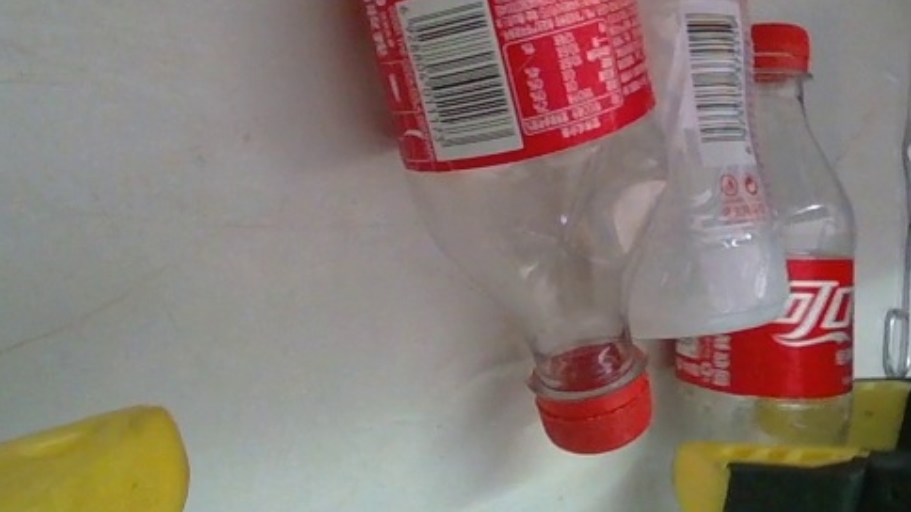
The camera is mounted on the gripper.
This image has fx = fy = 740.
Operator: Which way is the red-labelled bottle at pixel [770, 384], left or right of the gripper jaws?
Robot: right
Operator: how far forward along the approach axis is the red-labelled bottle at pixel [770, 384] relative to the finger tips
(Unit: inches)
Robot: 4.5 in
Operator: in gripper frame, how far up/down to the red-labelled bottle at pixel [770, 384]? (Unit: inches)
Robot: 3.6 in down
